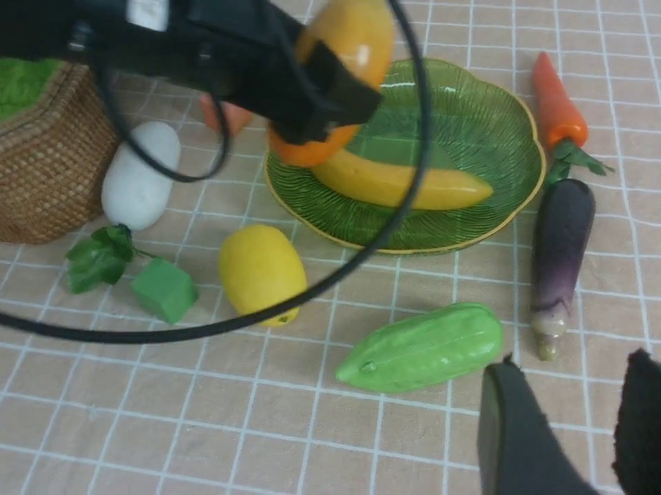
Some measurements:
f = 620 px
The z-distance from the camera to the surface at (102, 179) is 0.569m.
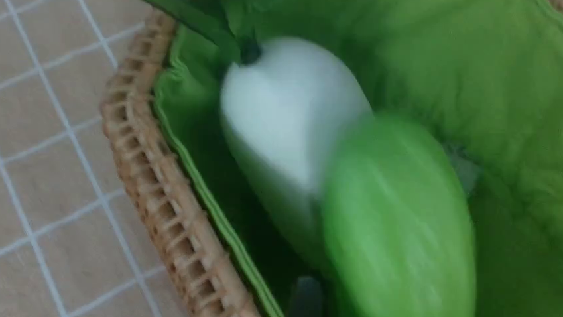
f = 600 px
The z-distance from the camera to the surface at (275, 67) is 0.213m.
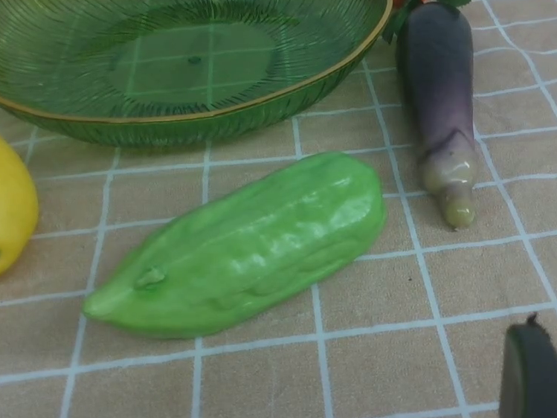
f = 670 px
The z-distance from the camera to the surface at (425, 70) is 0.351m.
